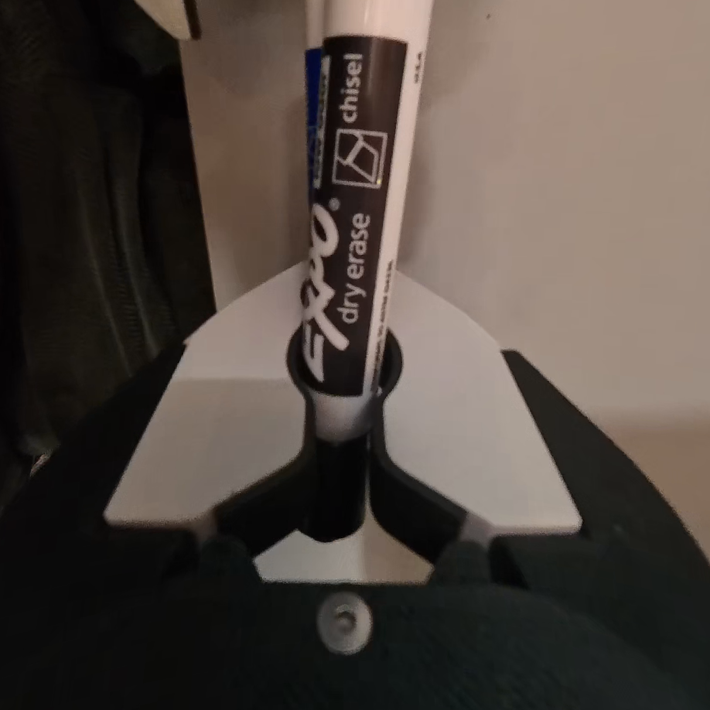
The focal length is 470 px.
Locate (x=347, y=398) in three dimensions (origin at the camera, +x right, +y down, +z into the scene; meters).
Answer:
(-0.002, 0.008, 0.096)

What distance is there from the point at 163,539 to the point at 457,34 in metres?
0.135

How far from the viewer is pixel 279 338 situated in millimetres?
98

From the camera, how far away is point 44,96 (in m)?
0.181

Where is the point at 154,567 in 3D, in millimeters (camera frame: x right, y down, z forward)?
(-25, 26, 62)

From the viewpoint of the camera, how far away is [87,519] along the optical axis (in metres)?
0.066

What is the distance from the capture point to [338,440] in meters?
0.101

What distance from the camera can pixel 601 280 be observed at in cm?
15.0

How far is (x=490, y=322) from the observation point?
0.523 feet

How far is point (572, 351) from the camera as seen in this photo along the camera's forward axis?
0.533 feet

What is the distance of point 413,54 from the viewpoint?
7.3 centimetres

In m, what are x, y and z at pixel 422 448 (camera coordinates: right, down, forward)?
(0.011, 0.014, 0.078)

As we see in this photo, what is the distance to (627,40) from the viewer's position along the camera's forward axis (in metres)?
0.118

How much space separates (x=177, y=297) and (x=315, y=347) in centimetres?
16.2
